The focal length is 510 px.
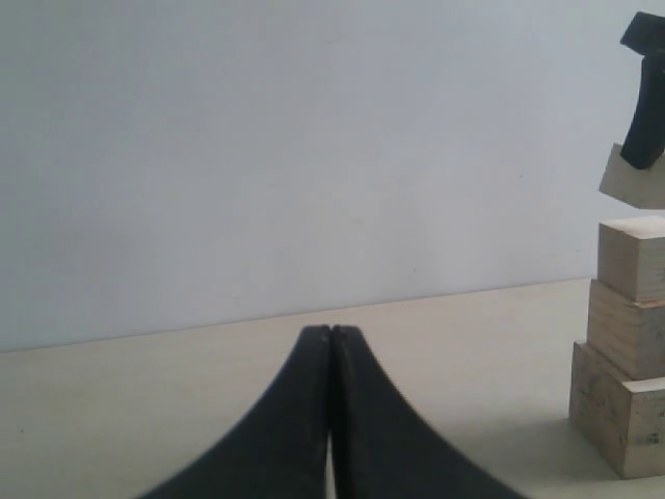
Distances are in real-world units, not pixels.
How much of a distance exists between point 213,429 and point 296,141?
0.355 meters

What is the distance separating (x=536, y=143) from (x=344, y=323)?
0.361 metres

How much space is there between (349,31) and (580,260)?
0.475 metres

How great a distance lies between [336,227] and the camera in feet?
2.309

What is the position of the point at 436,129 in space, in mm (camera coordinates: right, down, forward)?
(142, -129, 683)

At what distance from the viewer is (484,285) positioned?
76.1cm

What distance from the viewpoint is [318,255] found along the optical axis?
0.712 m

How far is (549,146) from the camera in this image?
2.335 ft

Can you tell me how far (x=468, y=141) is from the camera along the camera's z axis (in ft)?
2.277

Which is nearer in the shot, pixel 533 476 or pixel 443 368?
pixel 533 476

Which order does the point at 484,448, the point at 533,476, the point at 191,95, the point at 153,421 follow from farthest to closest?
1. the point at 191,95
2. the point at 153,421
3. the point at 484,448
4. the point at 533,476

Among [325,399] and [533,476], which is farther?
[533,476]

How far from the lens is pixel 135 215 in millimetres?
664

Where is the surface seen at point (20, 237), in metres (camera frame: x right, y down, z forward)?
(-0.392, 0.014, 0.653)

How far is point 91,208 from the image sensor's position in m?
0.654

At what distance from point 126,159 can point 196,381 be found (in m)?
0.285

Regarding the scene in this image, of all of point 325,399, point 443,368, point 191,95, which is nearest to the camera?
point 325,399

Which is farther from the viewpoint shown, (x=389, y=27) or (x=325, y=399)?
(x=389, y=27)

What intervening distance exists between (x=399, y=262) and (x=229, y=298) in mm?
246

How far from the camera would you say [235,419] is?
0.513m

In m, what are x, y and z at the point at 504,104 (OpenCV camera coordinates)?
(0.232, -0.163, 0.686)

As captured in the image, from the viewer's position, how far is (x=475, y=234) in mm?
735

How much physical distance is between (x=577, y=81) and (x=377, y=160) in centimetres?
28.7
